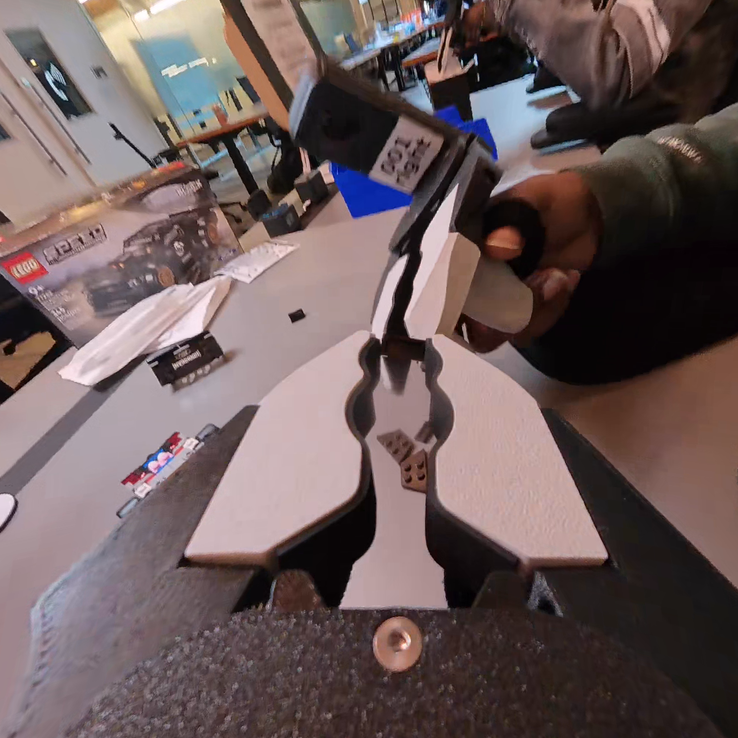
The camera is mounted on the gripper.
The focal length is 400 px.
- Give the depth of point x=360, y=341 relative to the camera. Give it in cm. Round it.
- Its depth is about 12 cm.
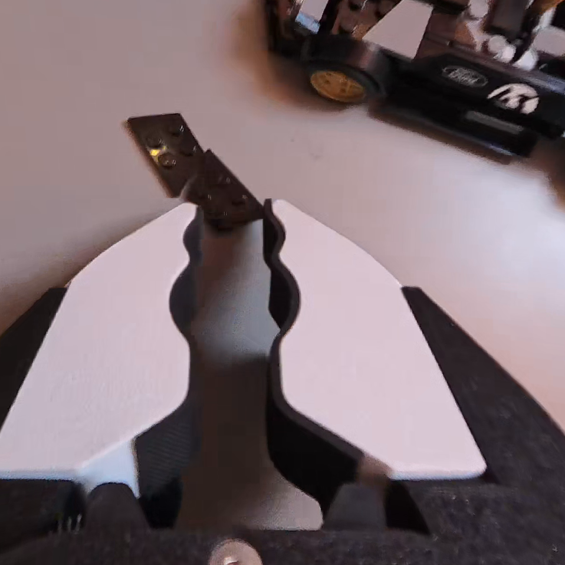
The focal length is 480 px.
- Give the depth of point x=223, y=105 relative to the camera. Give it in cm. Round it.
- Its depth is about 15 cm.
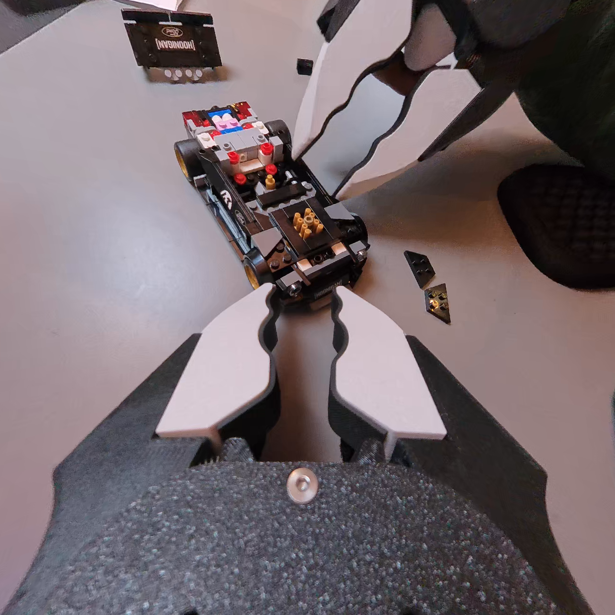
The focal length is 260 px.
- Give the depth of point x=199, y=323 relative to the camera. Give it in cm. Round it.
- Its depth is about 15 cm.
